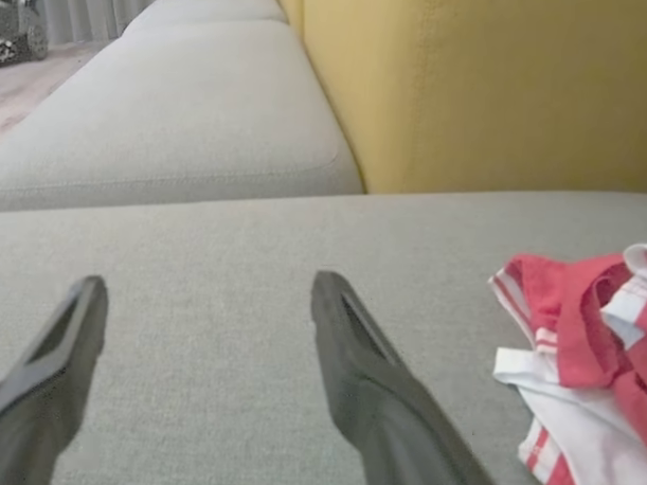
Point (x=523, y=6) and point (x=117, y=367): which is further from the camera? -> point (x=523, y=6)
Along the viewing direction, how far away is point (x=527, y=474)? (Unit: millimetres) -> 253
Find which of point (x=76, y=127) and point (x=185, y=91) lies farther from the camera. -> point (x=185, y=91)
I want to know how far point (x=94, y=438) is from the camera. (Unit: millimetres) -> 244
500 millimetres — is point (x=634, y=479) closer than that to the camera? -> yes
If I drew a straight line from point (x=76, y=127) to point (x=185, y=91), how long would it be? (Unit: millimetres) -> 204
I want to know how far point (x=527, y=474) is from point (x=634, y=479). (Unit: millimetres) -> 41
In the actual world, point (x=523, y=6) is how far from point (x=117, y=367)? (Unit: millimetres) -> 485
